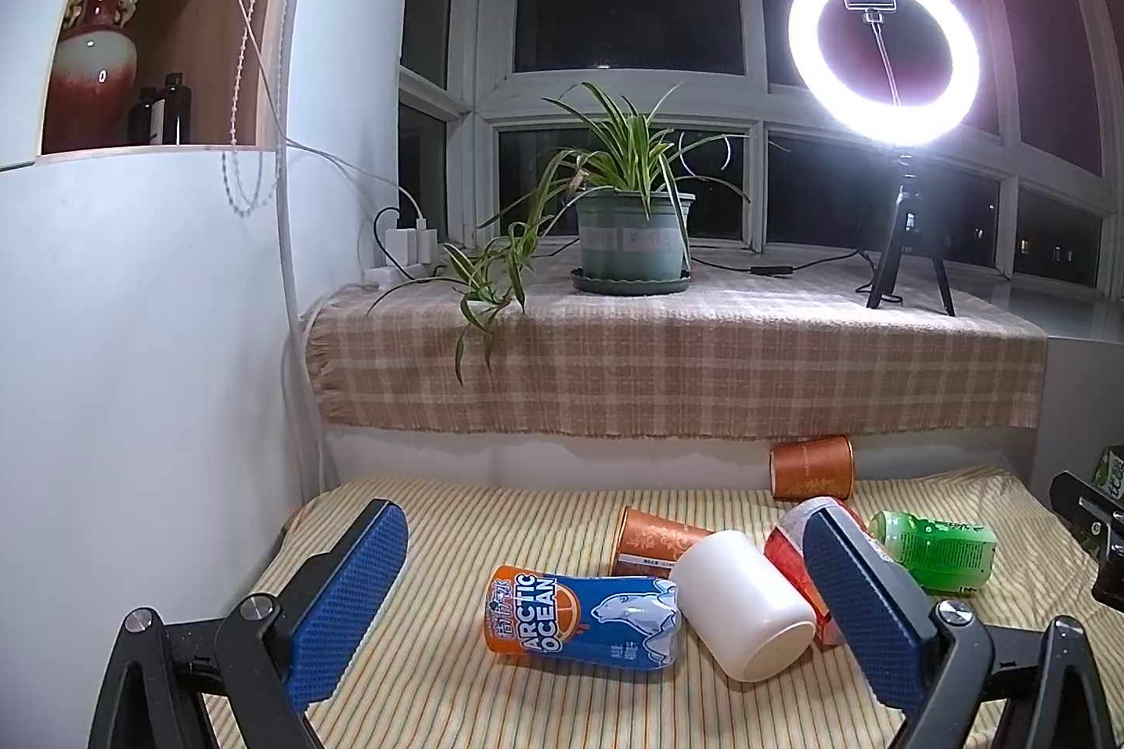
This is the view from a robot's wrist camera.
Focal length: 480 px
If the white plastic cup near 748,616 is your reference, is the plant near 635,156 up or down in this image? Answer in JSON. Answer: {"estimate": "up"}
hey, quick one: if someone slid the white plastic cup near 748,616 over to the green container near 622,245, would it be getting closer to the camera or farther from it? Answer in JSON. Answer: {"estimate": "farther"}
Is the green container near 622,245 narrow enough to be grasped by fingers that can open only to 9 cm? Answer in JSON. Answer: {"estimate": false}
Along the camera's depth axis, is the white plastic cup near 748,616 farther or closer than the plant near 635,156? Answer in JSON. Answer: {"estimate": "closer"}
To head to the white plastic cup near 748,616, should the green container near 622,245 move down or up in the image? Answer in JSON. Answer: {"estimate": "down"}
